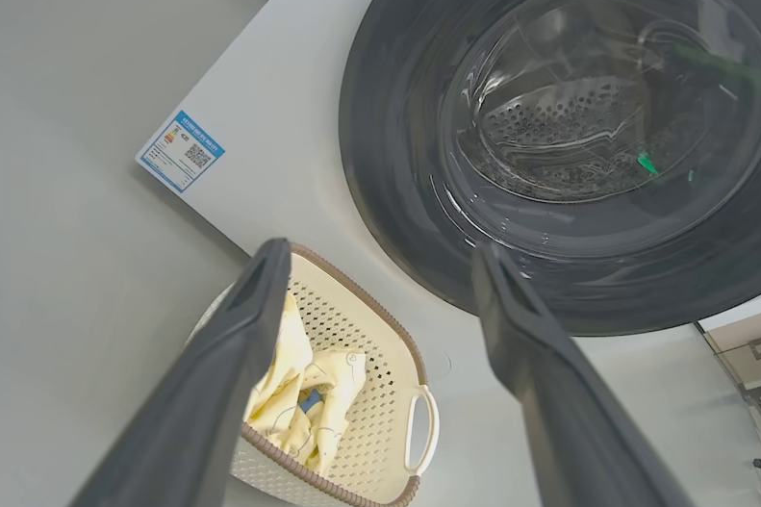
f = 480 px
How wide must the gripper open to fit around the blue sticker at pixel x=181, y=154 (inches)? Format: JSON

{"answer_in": 2.5}

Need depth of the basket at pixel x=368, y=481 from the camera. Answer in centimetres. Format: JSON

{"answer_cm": 52.3}

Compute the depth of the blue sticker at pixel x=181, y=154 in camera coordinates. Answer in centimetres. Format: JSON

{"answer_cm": 54.6}

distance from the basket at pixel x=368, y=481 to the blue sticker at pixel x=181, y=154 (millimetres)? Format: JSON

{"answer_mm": 424}

